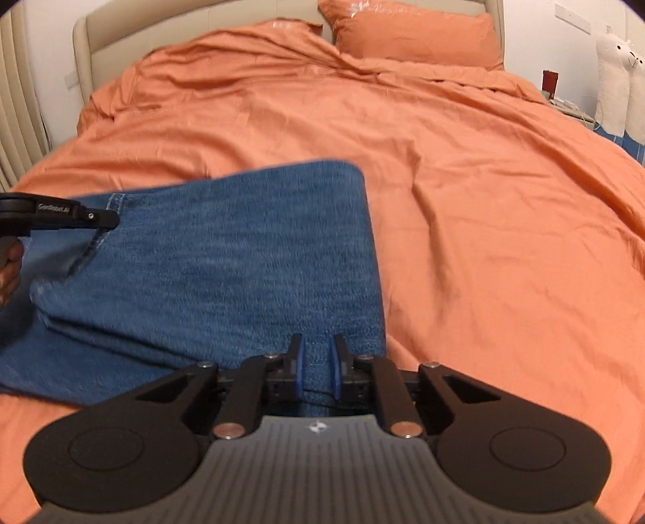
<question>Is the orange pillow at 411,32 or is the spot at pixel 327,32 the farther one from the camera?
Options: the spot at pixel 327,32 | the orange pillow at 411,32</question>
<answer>the spot at pixel 327,32</answer>
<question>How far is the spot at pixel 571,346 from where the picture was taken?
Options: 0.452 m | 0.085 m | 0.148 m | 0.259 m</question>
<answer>0.148 m</answer>
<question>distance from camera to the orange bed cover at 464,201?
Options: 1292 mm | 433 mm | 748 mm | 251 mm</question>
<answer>251 mm</answer>
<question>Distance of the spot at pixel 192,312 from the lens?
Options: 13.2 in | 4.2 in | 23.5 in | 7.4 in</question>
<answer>7.4 in</answer>
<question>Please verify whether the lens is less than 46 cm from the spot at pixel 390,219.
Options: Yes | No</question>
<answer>Yes</answer>
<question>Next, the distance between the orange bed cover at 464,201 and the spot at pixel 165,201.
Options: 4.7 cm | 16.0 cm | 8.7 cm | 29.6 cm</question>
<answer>29.6 cm</answer>
